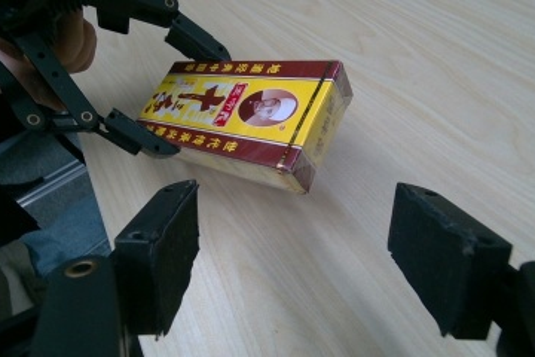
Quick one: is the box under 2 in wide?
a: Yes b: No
b

